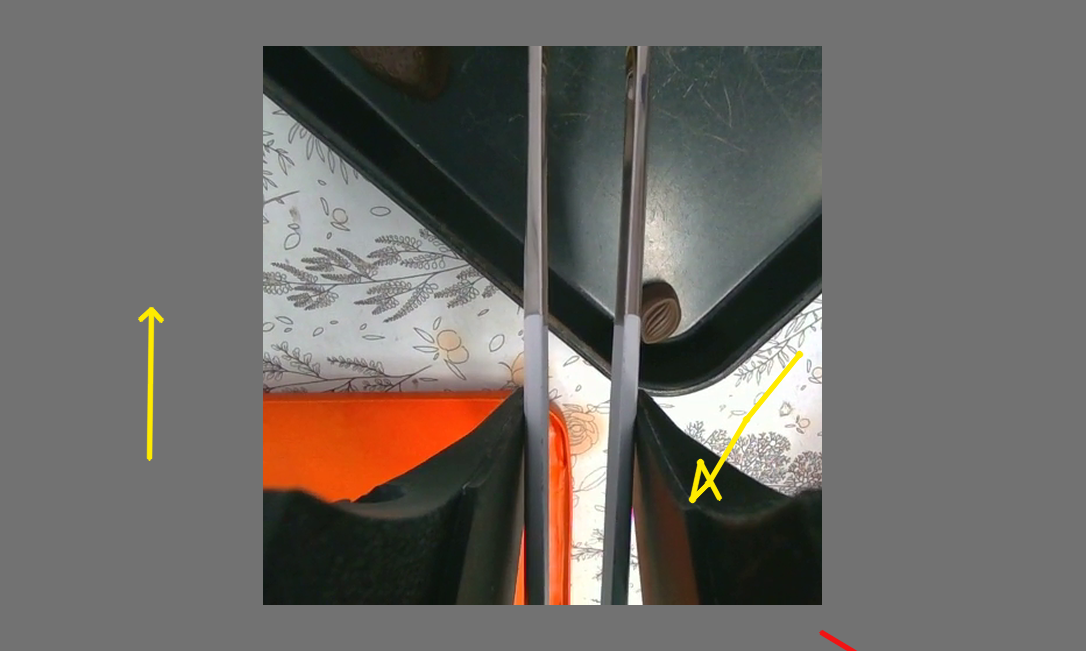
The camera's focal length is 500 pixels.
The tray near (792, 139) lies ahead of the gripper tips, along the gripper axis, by 10.5 centimeters.
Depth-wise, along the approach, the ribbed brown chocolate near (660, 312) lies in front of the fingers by 5.9 centimeters.
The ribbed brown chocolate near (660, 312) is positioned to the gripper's right.
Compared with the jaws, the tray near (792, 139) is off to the right.
